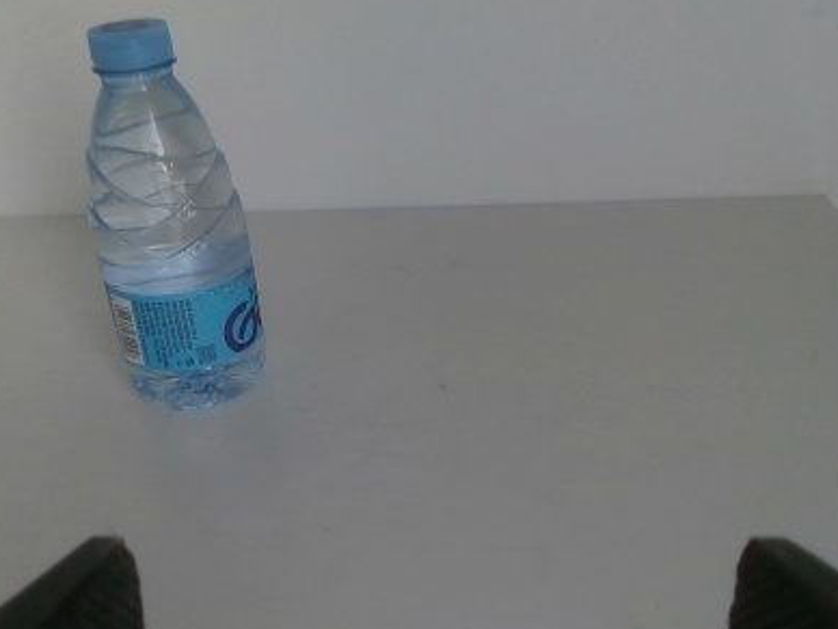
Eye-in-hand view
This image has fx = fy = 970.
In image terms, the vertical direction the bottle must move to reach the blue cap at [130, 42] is up.
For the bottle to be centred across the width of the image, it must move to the right.
